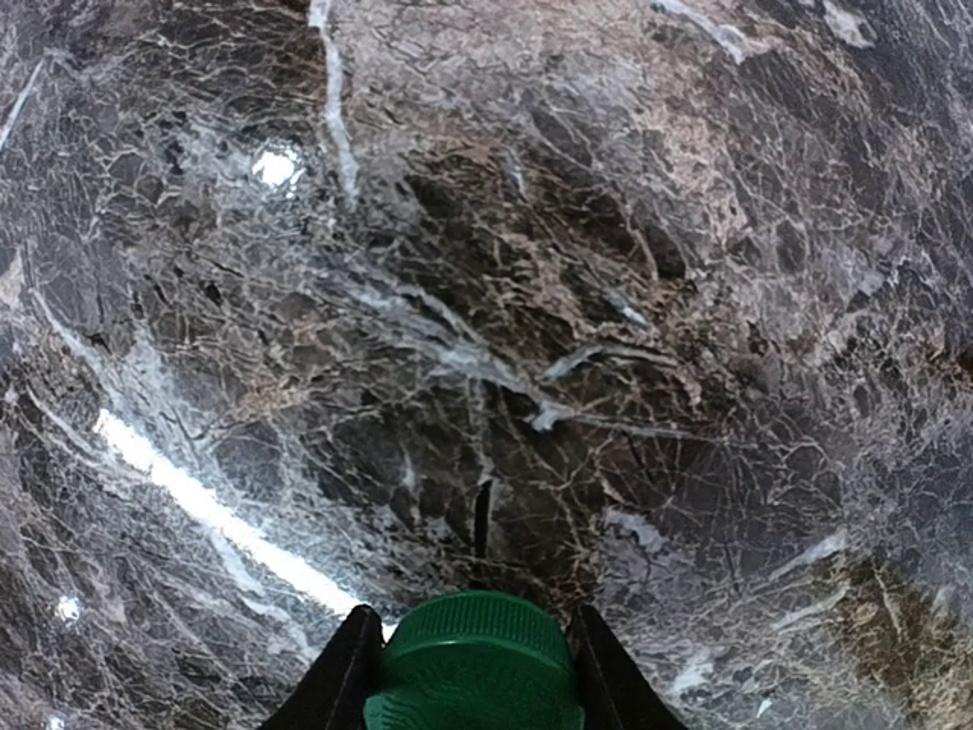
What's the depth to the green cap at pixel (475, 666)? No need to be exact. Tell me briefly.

74 mm, roughly.

